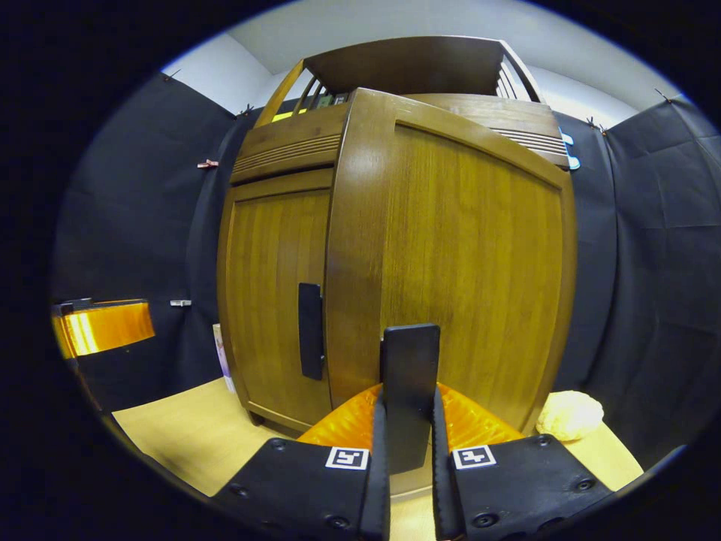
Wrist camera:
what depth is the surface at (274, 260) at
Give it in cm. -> 35.1
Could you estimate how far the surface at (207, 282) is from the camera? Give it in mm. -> 917
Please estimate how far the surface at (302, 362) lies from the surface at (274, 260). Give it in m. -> 0.172
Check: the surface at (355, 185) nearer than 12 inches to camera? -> yes
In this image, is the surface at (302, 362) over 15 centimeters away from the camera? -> yes
